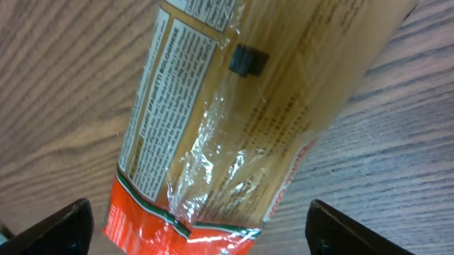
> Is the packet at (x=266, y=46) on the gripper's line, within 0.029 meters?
no
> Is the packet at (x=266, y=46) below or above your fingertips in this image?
above
